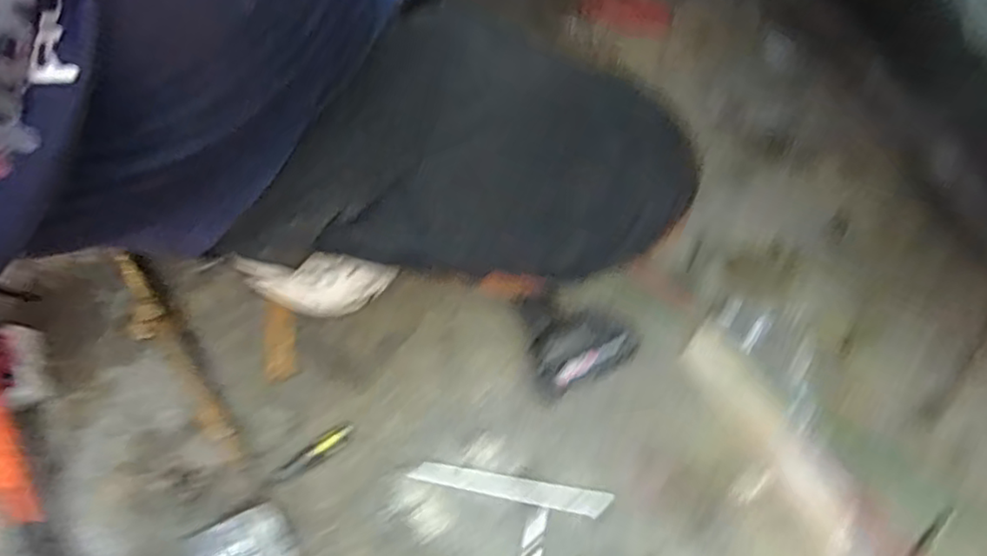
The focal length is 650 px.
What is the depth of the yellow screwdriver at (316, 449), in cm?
74.2
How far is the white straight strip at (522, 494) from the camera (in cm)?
74.2
